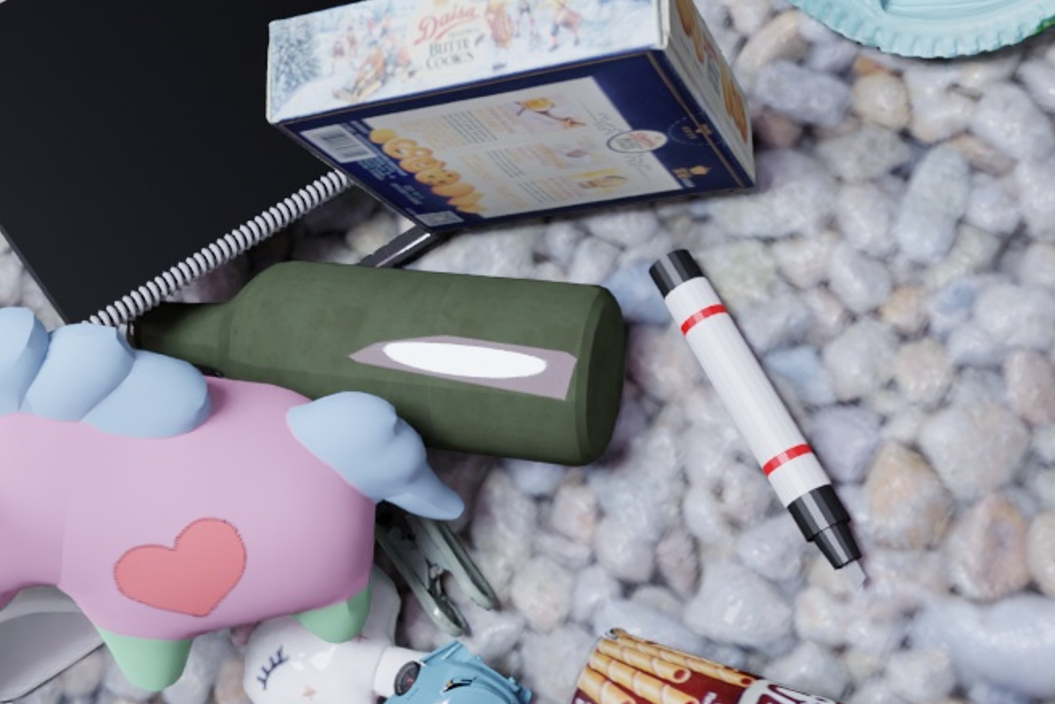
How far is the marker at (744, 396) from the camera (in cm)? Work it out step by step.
Edges: (664, 256), (860, 582)
Real size across the line of sight ≈ 14.5 cm
Size in the image = √((860 − 664)² + (582 − 256)²) = 380 px
Focal length ≈ 1480 px
Distance from the camera = focal length × real size / size in the image = 1480 × 14.5 / 380 = 56.5 cm
